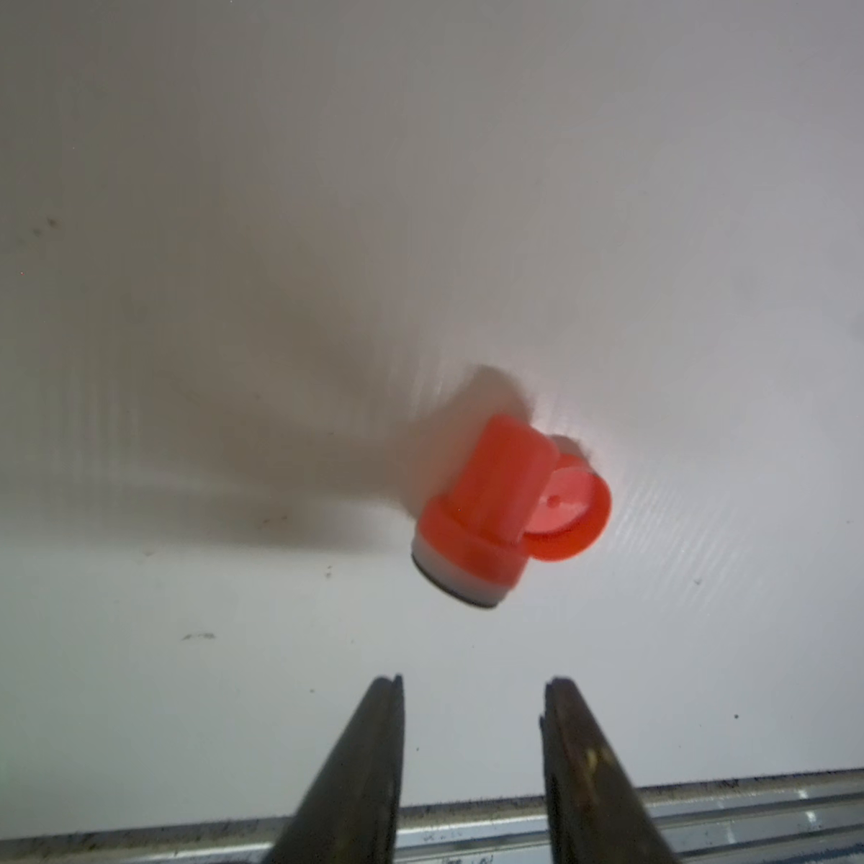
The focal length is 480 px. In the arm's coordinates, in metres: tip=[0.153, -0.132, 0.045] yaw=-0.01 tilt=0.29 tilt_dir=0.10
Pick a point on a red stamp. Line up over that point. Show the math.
Red stamp: pixel (477, 508)
Spot straight below the gripper: (432, 568)
Gap right in the picture ≈ 0.008 m
Gap up in the picture ≈ 0.028 m
Picture right, in the arm's axes = (cos(yaw), sin(yaw)) = (cos(-0.01), sin(-0.01)) = (1.000, -0.010)
Picture up, in the arm's axes = (-sin(yaw), cos(yaw)) = (0.010, 1.000)
Move = gap right × picture right + gap up × picture up = 0.008 × (1.000, -0.010) + 0.028 × (0.010, 1.000) = (0.008, 0.028) m
Target = tip + move = (0.153, -0.132) + (0.008, 0.028) = (0.161, -0.104) m
Length of the move = √(0.008² + 0.028²) = 0.029 m
Lined up to begin with (within 0.02 m)? 0.029 ≥ 0.02, so no
